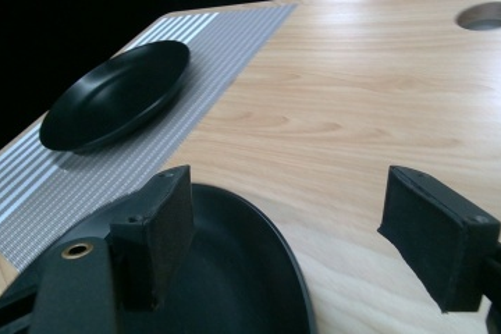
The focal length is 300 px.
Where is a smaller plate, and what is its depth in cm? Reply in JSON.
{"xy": [124, 92], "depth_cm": 41.5}
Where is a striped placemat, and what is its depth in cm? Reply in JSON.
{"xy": [42, 187], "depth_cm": 34.2}
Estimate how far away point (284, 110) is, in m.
0.28
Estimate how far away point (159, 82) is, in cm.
39.5
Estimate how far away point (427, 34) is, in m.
0.29
